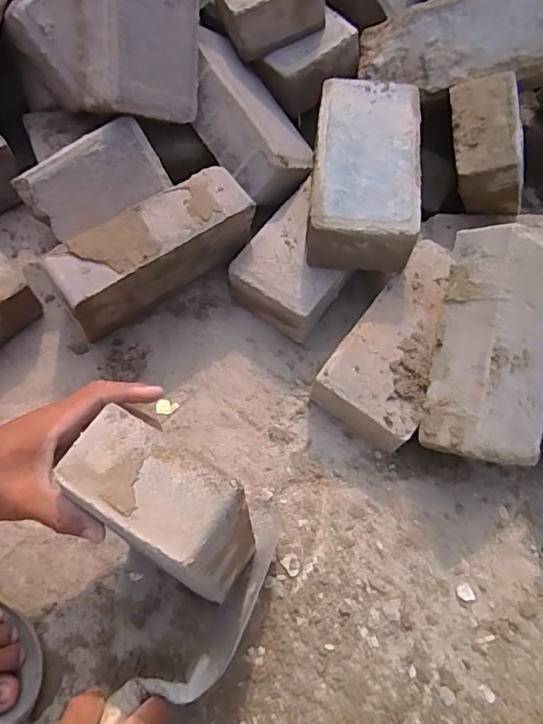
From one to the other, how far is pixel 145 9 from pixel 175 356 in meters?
0.336

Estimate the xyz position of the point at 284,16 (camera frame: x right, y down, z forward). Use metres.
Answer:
(0.014, -0.379, 0.568)

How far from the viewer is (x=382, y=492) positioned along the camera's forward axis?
524 mm

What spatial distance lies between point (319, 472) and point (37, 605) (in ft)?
0.951

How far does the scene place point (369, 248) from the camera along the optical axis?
51.0cm

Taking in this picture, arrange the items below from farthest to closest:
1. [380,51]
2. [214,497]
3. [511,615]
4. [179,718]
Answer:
[380,51] → [511,615] → [179,718] → [214,497]

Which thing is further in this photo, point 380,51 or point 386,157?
point 380,51

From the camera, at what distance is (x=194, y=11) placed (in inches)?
20.60

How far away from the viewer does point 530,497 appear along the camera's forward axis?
53.5 cm

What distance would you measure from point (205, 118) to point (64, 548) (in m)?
0.473

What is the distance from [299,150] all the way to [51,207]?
277mm

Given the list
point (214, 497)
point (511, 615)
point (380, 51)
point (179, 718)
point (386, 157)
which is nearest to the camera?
point (214, 497)

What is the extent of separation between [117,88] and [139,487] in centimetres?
38.9

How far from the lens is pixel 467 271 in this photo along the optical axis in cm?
48.2

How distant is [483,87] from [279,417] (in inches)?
16.09

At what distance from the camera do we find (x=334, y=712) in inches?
17.62

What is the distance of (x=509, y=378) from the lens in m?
0.459

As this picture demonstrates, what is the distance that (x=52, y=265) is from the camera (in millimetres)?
473

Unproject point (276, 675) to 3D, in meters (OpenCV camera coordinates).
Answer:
(0.004, 0.279, 0.457)

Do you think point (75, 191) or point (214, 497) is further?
point (75, 191)

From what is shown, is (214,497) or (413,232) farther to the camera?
(413,232)

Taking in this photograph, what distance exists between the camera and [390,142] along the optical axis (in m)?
0.534

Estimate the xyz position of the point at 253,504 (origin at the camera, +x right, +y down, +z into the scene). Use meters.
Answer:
(-0.018, 0.142, 0.516)
